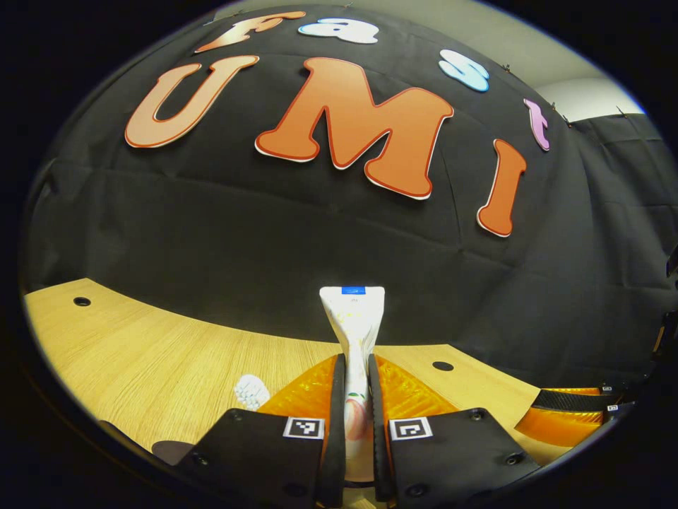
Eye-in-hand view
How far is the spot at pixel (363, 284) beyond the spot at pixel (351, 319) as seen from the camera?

348 millimetres

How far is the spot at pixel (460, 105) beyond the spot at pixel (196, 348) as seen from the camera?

74 millimetres

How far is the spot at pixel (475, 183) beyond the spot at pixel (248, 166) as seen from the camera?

107 millimetres

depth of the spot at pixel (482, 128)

442 millimetres

